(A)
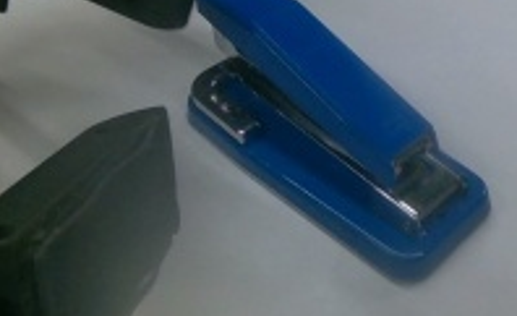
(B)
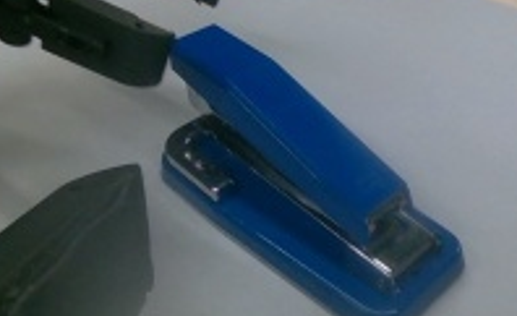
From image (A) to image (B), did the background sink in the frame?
yes
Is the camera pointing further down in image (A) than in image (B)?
yes
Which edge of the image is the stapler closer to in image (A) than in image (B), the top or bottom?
top
